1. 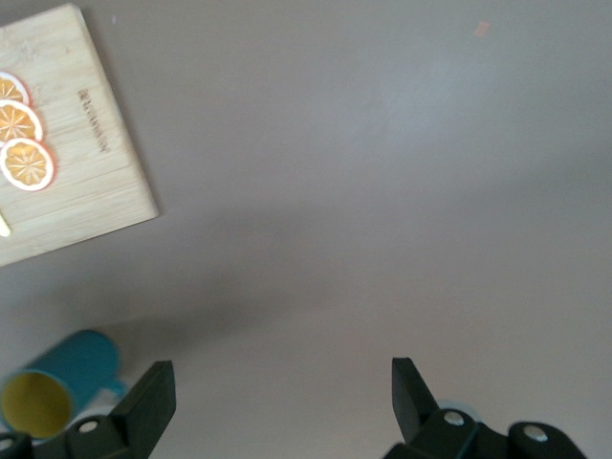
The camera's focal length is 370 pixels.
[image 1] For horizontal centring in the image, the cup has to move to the right.
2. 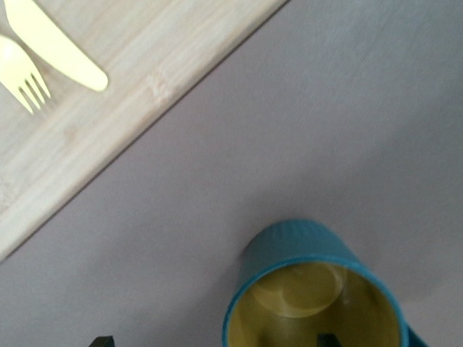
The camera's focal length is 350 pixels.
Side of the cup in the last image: right.
